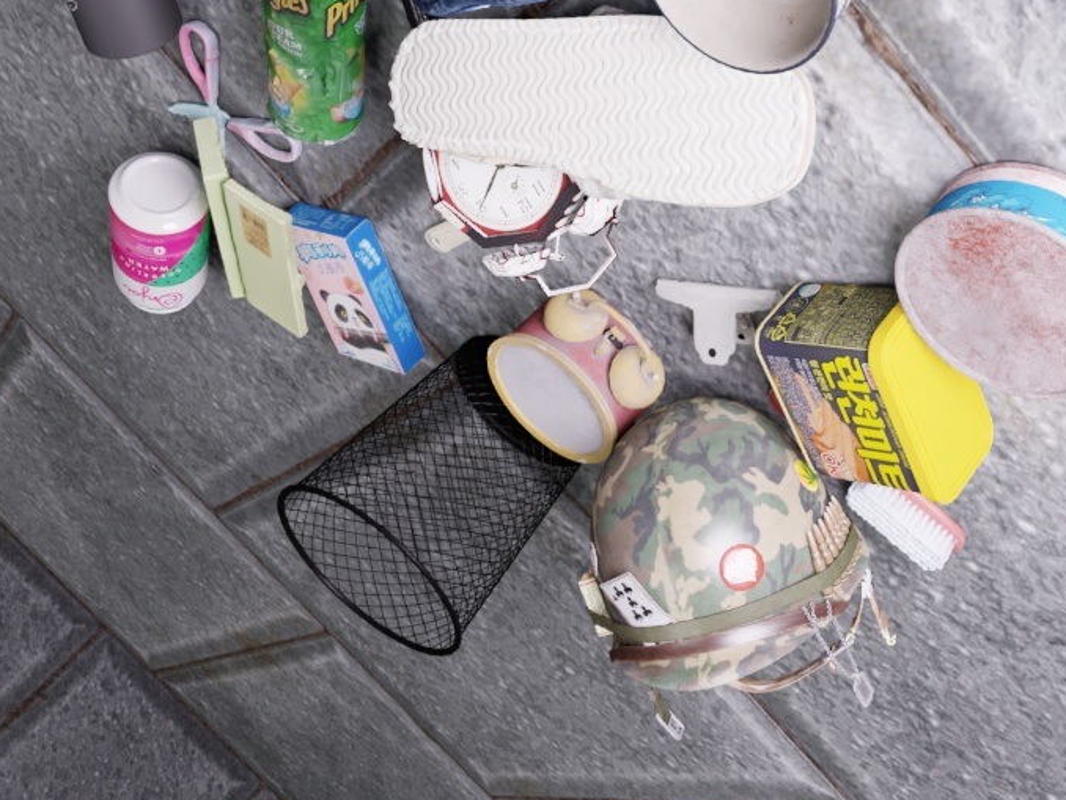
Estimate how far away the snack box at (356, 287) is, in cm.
125.3
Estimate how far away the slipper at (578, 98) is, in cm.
85.4
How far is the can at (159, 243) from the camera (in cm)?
134.8
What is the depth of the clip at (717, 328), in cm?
98.3
